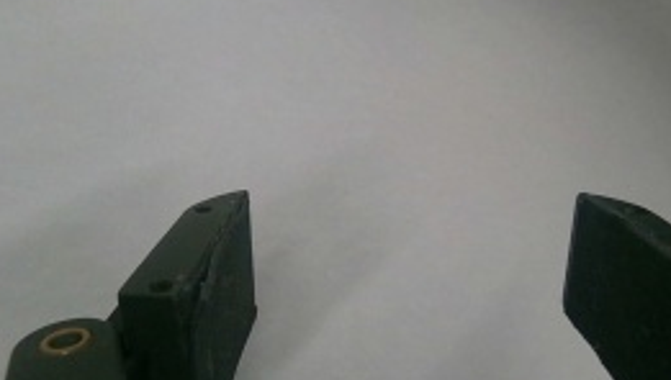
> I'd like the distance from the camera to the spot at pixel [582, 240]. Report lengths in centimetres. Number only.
9.9
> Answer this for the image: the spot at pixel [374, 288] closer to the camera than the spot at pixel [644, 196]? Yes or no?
yes
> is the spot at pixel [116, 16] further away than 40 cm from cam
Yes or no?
no
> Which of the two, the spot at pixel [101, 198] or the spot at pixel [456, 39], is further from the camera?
spot at pixel [456, 39]
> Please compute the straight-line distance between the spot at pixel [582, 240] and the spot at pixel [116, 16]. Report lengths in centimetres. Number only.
12.6
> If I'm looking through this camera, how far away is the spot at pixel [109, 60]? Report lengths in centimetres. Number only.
14.4
